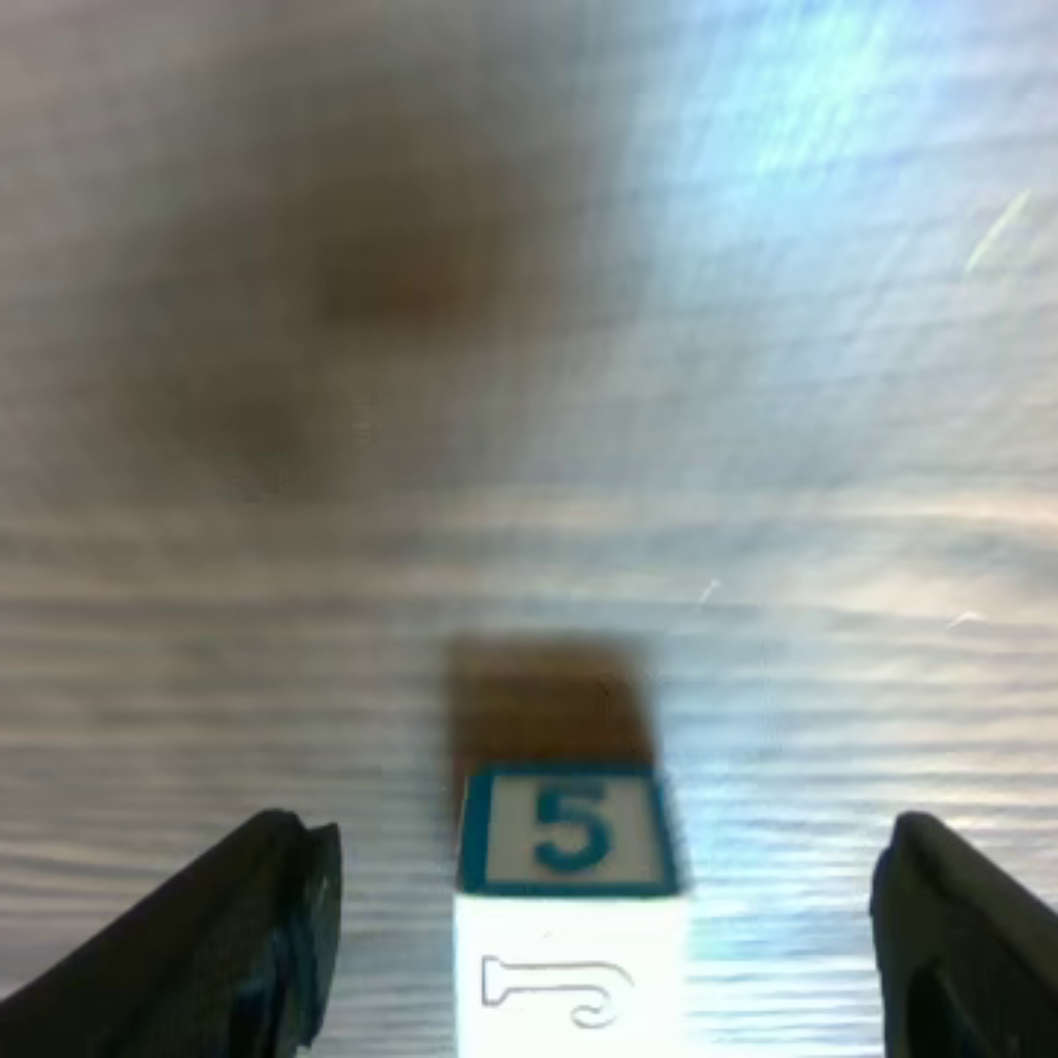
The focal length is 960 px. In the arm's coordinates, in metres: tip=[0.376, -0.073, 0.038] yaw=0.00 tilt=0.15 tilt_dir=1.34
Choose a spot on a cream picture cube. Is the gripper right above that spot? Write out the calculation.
Cream picture cube: at (565, 900)
Spot straight below the gripper: (556, 663)
Error right in the image: about 0.001 m
Error up in the image: about -0.017 m
Image right, in the arm's axes = (cos(yaw), sin(yaw)) = (cos(0.00), sin(0.00)) = (1.000, 0.000)
Image up, in the arm's axes = (-sin(yaw), cos(yaw)) = (0.000, 1.000)
Move = error right * image right + error up * image up = 0.001 * (1.000, 0.000) + (-0.017) * (0.000, 1.000) = (0.001, -0.017) m
New position = tip + move = (0.376, -0.073) + (0.001, -0.017) = (0.377, -0.090) m
Distance to move = sqrt(0.001^2 + (-0.017)^2) = 0.017 m
Lined up (within 0.02 m)? 0.017 < 0.02, so yes
